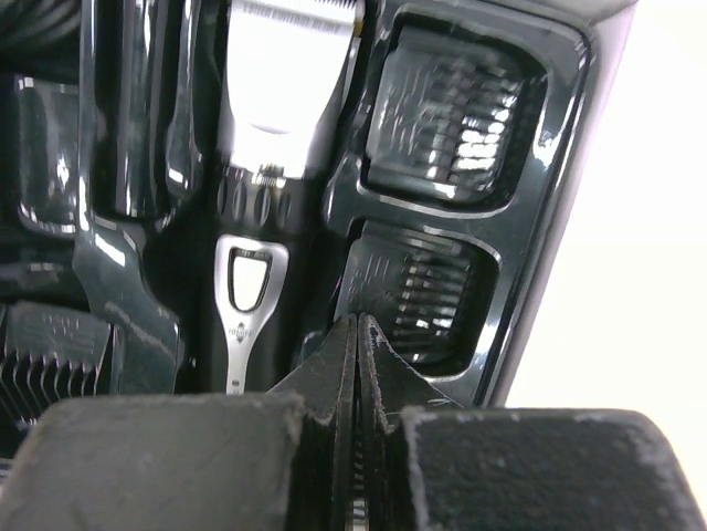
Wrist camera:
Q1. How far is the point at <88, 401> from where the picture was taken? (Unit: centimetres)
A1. about 3.4 centimetres

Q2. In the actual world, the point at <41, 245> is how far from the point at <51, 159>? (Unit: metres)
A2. about 0.033 metres

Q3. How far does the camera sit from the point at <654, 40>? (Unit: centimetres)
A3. about 12.1 centimetres

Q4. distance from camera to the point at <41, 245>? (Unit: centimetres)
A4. about 15.4 centimetres

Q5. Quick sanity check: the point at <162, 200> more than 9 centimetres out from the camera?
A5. yes

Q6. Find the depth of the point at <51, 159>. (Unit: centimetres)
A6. about 16.0 centimetres

